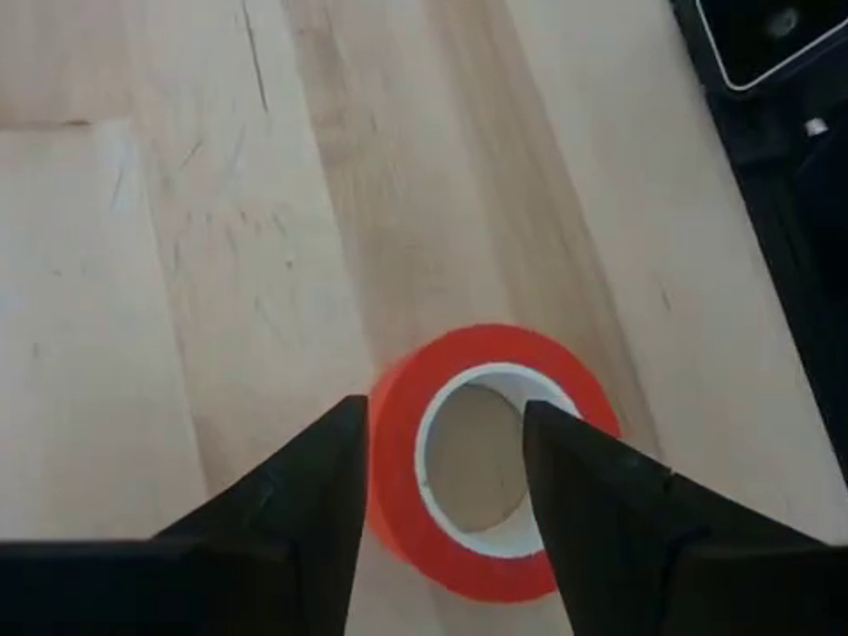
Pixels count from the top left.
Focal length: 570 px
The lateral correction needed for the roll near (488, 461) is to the right.
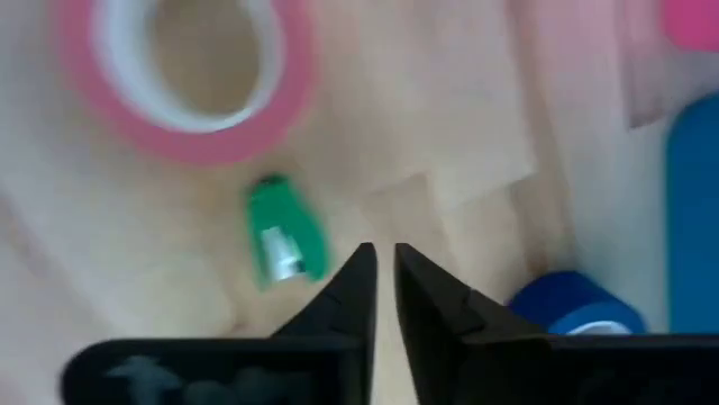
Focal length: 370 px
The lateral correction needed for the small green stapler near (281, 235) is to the left.
